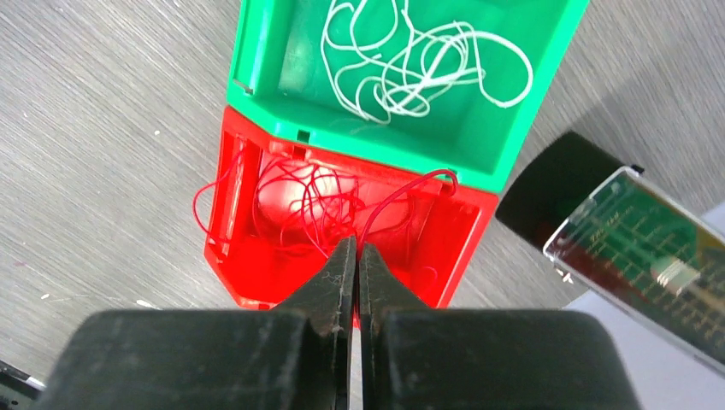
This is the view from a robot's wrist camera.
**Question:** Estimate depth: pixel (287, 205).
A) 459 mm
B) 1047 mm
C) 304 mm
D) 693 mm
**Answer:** C

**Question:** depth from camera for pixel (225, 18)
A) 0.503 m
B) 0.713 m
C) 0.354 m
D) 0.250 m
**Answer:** D

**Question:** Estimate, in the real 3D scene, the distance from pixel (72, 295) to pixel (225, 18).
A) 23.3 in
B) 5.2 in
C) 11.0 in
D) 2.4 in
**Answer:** C

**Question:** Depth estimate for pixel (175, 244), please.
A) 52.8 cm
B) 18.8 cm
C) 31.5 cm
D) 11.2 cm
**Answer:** C

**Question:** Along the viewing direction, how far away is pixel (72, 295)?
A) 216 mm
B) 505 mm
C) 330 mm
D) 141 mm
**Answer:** C

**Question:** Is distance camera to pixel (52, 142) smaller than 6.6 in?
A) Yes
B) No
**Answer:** B

